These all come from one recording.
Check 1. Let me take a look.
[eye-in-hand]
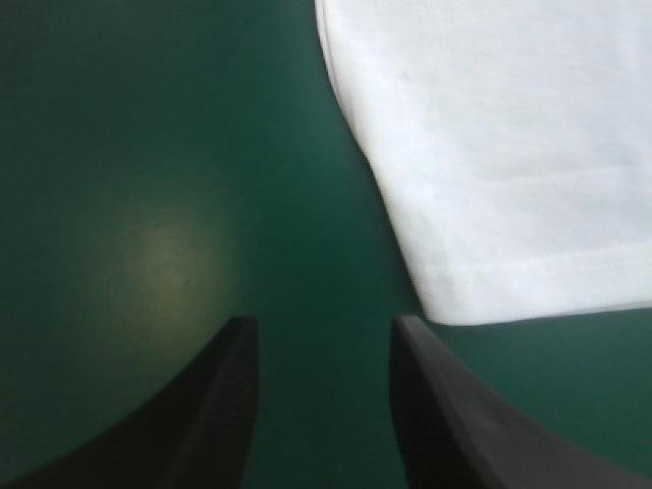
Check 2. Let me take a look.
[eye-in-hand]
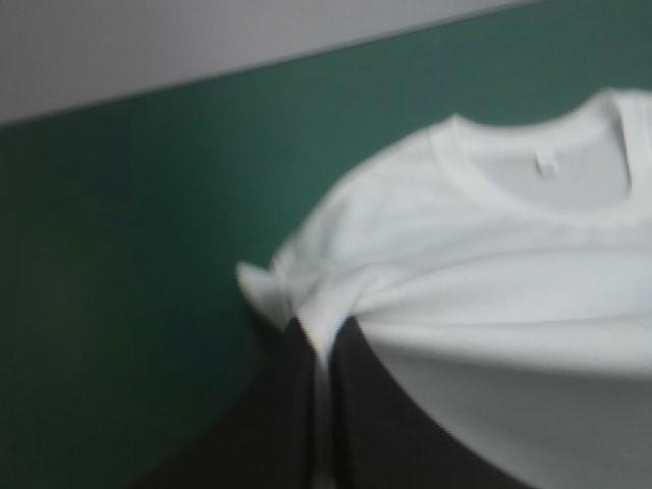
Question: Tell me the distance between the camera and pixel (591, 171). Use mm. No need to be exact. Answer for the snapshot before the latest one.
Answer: 181mm

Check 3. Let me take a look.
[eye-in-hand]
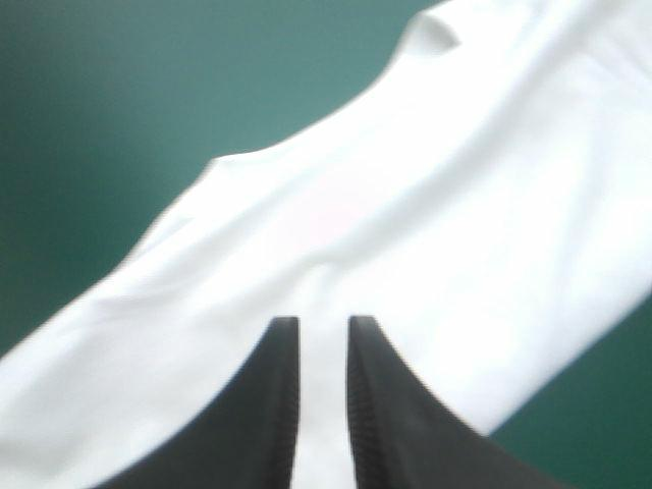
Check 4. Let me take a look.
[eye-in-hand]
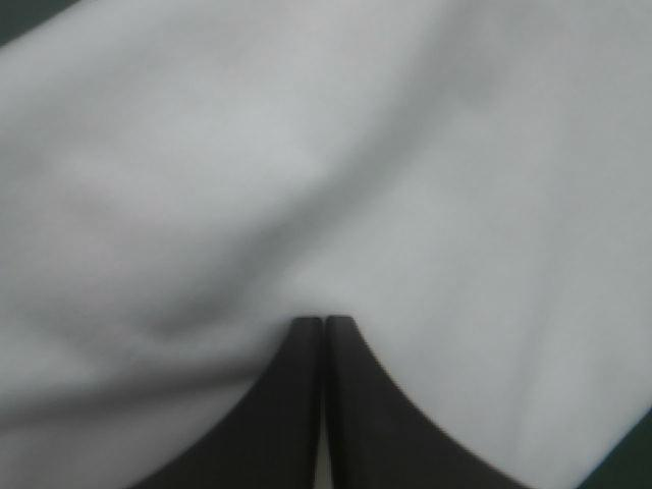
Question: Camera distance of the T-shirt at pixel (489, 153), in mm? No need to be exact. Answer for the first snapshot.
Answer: 185mm

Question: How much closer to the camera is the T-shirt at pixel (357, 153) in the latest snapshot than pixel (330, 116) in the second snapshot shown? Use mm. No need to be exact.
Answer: 322mm

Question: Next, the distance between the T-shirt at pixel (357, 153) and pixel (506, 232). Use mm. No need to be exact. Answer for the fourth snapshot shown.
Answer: 47mm

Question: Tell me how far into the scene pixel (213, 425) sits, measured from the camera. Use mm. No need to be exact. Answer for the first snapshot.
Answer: 78mm

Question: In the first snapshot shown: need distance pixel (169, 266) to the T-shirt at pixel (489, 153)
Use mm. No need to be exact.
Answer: 130mm

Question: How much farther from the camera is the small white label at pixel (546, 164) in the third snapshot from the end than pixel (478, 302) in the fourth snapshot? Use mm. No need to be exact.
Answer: 250mm

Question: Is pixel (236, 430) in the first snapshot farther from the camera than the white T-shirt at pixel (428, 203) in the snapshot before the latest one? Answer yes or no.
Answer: no

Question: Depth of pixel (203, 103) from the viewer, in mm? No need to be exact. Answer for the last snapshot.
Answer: 110mm

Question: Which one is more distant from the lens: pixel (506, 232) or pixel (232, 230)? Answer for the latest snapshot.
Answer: pixel (506, 232)

